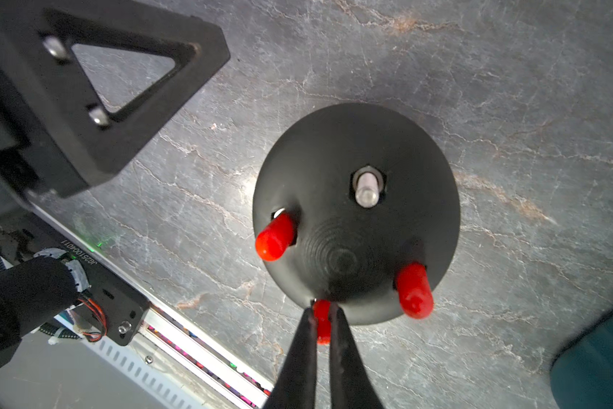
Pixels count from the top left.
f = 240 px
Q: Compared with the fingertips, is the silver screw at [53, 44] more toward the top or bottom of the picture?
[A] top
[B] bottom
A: [A] top
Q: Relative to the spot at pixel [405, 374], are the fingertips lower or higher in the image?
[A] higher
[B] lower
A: [A] higher
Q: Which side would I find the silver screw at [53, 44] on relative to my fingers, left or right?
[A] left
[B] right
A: [A] left
